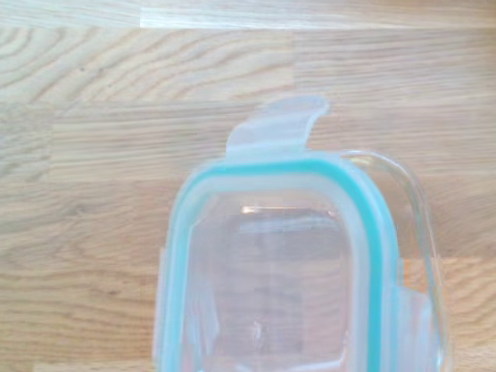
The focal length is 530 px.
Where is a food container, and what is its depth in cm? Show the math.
Pixel: (281, 267)
Edges: (169, 234), (432, 234)
Size in the image = 432 - 169 = 263 px
Physical size ~ 16.0 cm
Depth = focal length * physical size / size in the image = 530 * 16.0 / 263 = 32.2 cm
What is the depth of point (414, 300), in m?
0.317
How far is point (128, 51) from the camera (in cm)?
34.8
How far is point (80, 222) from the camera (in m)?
0.318
